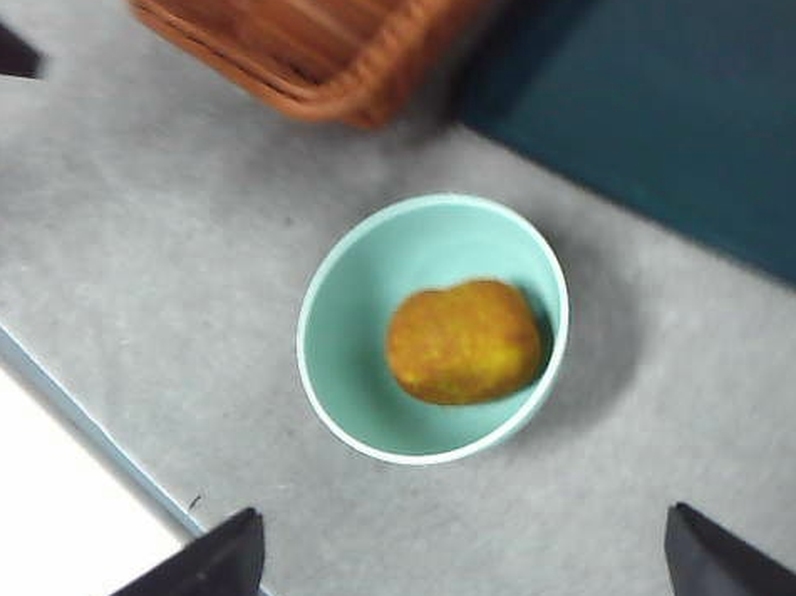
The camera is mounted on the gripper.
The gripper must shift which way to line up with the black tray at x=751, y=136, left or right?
Right!

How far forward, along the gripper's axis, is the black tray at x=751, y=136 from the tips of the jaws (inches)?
10.3 in along the approach axis.

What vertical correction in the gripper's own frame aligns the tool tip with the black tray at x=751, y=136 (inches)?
The gripper should go 1.4 in up.

